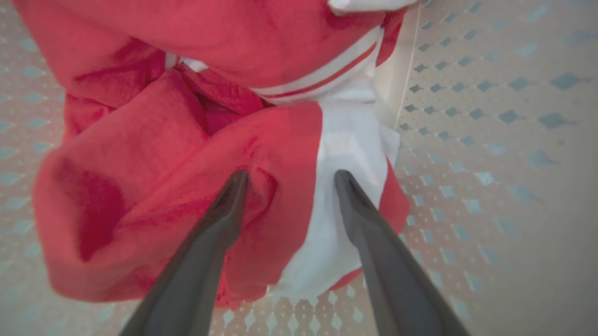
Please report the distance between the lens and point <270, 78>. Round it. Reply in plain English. Looking through the camera, point <270, 78> is about 11 centimeters away.
